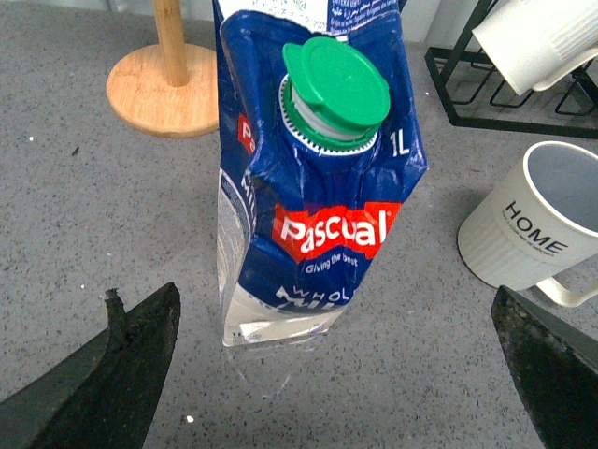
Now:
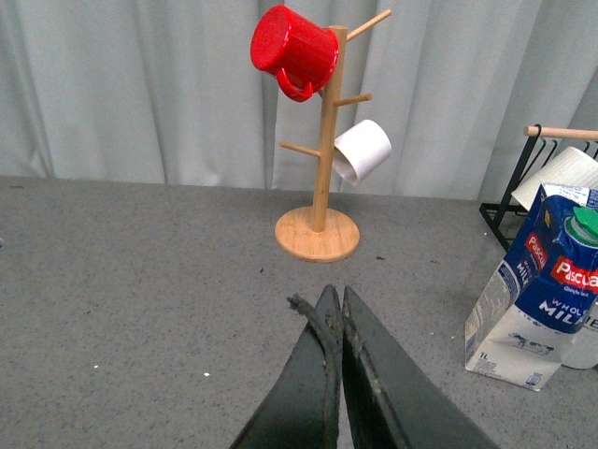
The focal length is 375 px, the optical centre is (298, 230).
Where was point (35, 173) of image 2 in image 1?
out of view
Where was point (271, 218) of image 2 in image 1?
[108, 61]
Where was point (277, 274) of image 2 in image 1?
[100, 158]
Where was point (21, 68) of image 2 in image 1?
out of view
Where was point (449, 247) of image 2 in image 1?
hidden
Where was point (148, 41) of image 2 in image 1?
out of view
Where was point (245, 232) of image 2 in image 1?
[58, 85]
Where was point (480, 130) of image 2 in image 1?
out of view
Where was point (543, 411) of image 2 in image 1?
[457, 355]
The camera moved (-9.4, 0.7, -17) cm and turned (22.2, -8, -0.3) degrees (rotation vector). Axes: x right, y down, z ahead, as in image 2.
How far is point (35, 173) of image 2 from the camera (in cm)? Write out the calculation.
Match in image 1: out of view, so can't triangulate
Depth by eye ≈ 68.1 cm
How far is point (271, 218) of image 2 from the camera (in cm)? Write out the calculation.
Match in image 1: (108, 61)
Lens distortion: small
Corrected for the turn = (108, 61) rotated by (-22.2, 8, 0.3) degrees = (183, 220)
Shift in x = 183 − 271 = -88 px
Pixels from centre = 183 − 298 = -115 px
Depth = (focal length × move right − pixels from centre × move ahead) ÷ shift = (375 × (-9.4) − (-115) × (-17)) ÷ (-88) = (-3525 − 1955) ÷ (-88) = -5480 ÷ (-88) = 62.3 cm
